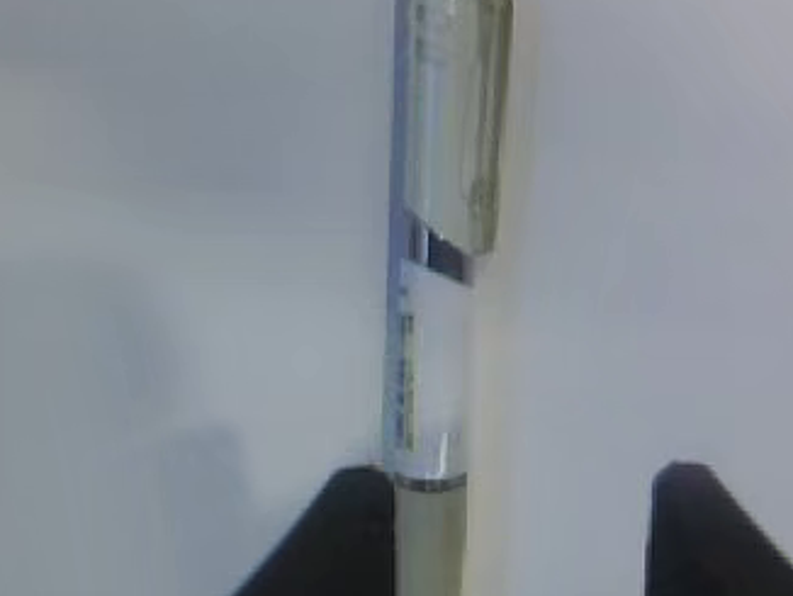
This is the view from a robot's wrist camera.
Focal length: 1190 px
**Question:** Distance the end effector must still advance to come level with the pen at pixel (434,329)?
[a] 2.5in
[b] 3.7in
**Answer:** [a]

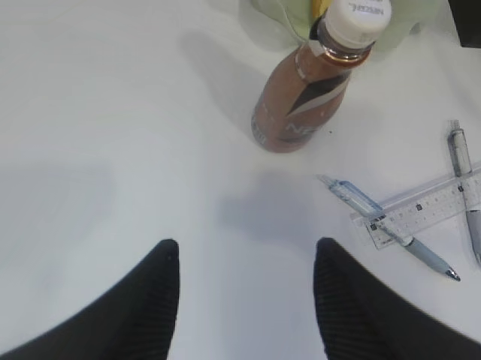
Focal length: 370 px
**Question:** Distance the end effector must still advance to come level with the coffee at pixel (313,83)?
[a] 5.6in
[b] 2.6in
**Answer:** [a]

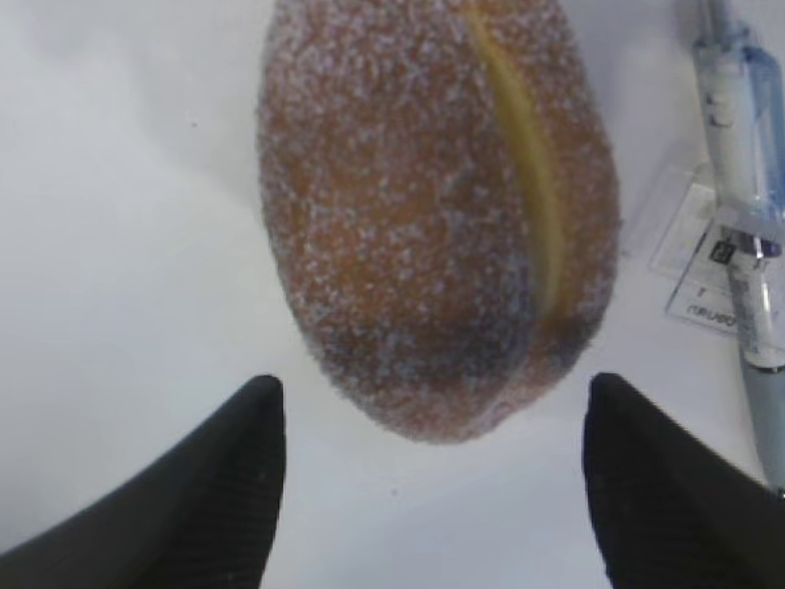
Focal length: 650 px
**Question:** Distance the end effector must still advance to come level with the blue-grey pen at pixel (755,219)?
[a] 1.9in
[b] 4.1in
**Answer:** [a]

